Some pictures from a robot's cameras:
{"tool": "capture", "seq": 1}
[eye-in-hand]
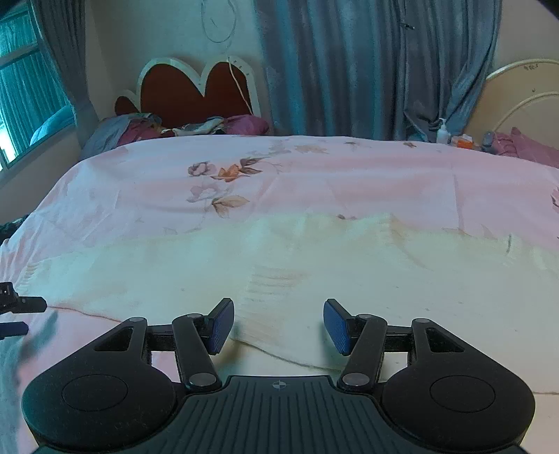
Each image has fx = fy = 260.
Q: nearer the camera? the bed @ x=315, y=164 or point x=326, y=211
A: point x=326, y=211
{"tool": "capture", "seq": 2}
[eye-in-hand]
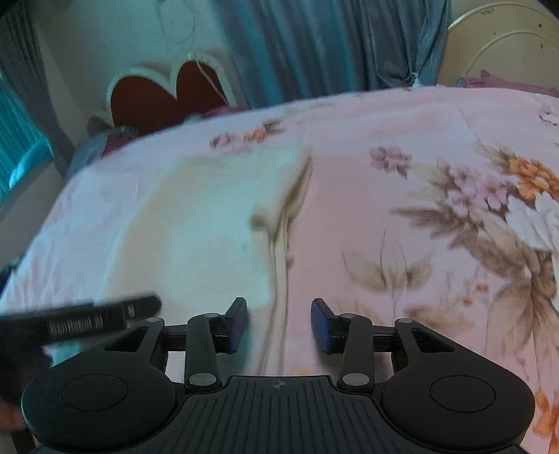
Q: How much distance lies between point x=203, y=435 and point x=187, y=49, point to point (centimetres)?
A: 183.4
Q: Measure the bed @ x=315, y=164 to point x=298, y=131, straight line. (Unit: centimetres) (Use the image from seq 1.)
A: 125.2
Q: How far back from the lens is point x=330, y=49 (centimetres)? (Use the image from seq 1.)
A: 110.2
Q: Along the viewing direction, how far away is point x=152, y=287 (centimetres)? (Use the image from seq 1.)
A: 24.9
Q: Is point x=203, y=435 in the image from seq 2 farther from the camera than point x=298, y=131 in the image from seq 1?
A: No
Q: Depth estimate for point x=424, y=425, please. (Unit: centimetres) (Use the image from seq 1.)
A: 3.8
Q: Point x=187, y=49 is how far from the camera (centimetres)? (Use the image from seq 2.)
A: 124.8
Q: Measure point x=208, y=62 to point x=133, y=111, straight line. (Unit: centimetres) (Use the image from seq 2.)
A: 71.2
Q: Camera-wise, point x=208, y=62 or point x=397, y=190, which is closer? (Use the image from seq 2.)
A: point x=397, y=190
